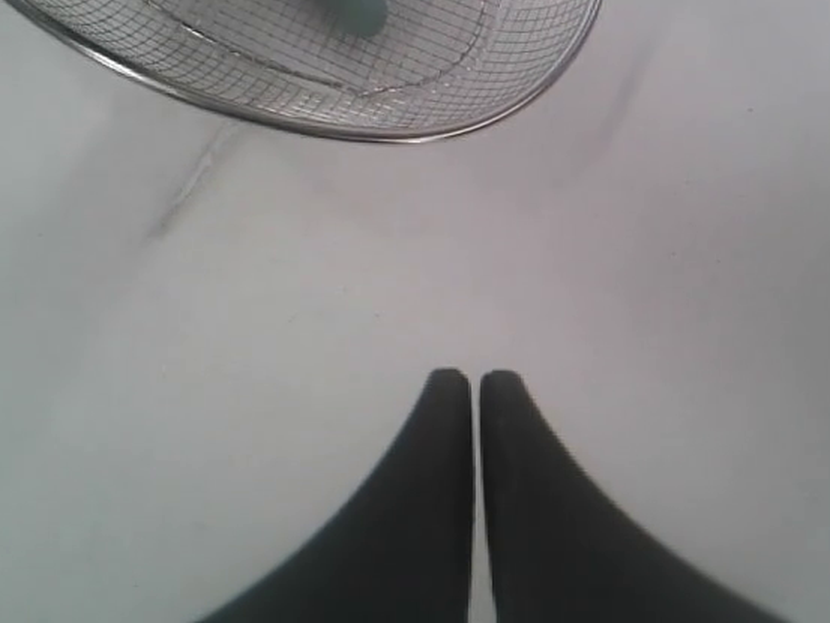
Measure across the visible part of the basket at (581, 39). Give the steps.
True size ≈ 22.4 cm
Opposite edges: (36, 23), (593, 23)
Size in pixels = 593 - 36 = 557 px
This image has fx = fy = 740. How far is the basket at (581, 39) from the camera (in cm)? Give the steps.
Distance = focal length * true size / size in pixels = 740 * 22.4 / 557 = 29.8 cm
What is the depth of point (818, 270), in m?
0.383
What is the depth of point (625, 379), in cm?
35.9
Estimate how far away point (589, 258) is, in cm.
36.9
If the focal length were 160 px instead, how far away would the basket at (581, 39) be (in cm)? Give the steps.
Distance = focal length * true size / size in pixels = 160 * 22.4 / 557 = 6.4 cm
